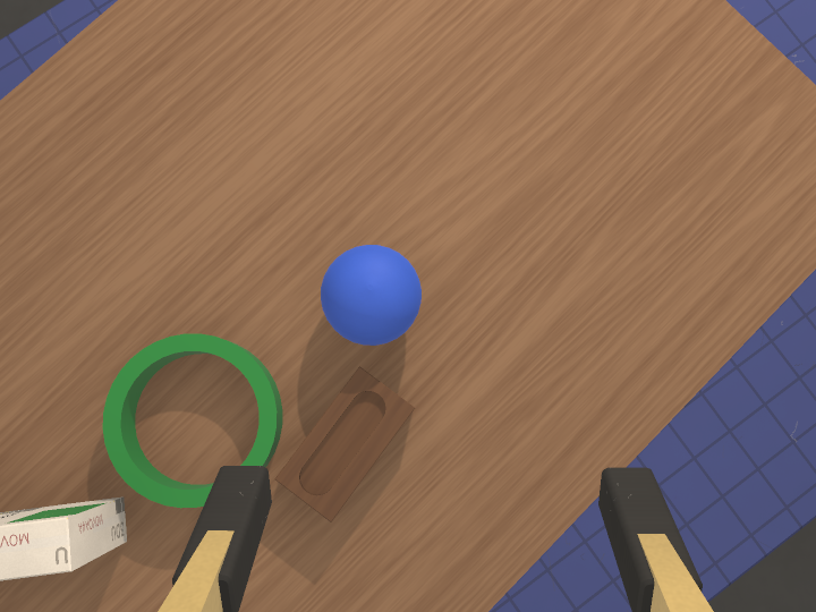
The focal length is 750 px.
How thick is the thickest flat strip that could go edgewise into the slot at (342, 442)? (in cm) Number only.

2.0

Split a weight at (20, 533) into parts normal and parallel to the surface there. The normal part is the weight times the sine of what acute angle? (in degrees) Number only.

90

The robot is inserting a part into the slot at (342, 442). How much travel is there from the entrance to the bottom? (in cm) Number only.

0.4

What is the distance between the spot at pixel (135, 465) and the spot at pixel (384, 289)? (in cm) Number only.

16.8

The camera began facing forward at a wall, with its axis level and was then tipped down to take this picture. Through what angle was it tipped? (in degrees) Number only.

82

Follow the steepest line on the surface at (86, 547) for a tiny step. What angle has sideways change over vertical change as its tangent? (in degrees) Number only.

0

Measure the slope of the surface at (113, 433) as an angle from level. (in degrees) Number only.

0

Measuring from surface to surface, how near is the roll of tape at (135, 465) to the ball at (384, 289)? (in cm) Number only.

4.5

